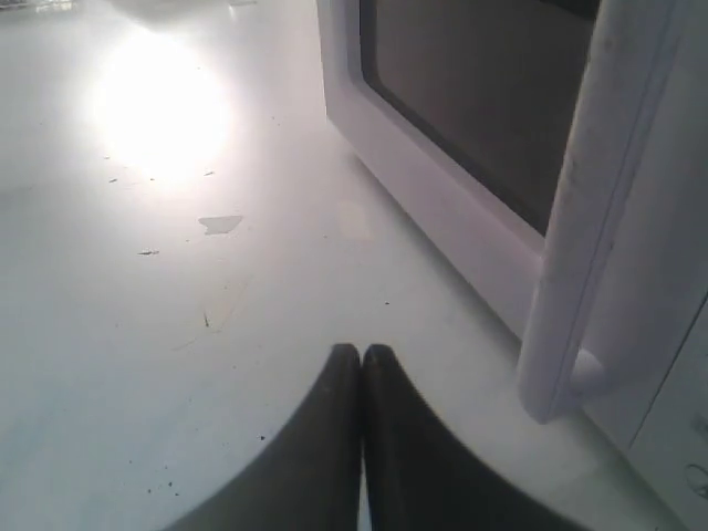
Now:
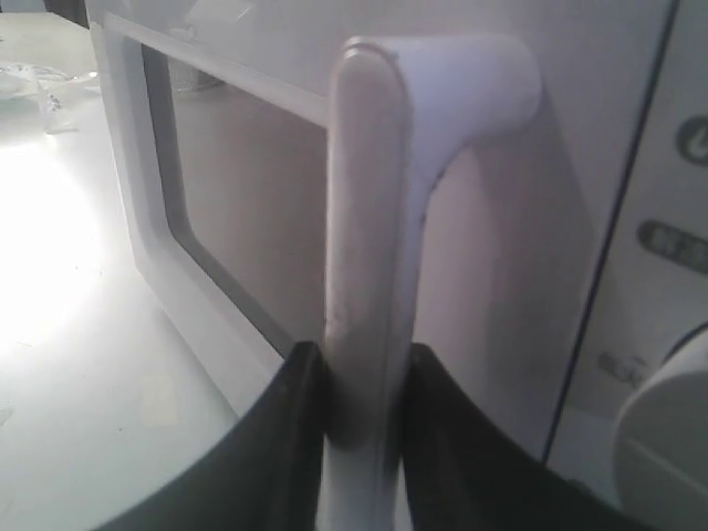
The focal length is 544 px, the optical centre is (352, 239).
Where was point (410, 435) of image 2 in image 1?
on the gripper
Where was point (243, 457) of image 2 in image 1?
on the gripper
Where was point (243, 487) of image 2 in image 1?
on the gripper
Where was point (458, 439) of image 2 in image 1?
on the gripper
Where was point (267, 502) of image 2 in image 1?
on the gripper
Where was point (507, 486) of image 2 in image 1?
on the gripper
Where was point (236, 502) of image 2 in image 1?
on the gripper
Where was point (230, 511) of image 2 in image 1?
on the gripper
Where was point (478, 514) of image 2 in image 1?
on the gripper
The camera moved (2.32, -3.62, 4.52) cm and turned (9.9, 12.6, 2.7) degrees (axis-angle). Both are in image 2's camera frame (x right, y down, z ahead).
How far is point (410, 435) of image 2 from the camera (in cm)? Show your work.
Same point in image 1: it moves with the camera, so can't triangulate
Depth by eye ≈ 8.1 cm
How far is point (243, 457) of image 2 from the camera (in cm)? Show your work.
Same point in image 1: it moves with the camera, so can't triangulate
Depth by eye ≈ 7.5 cm
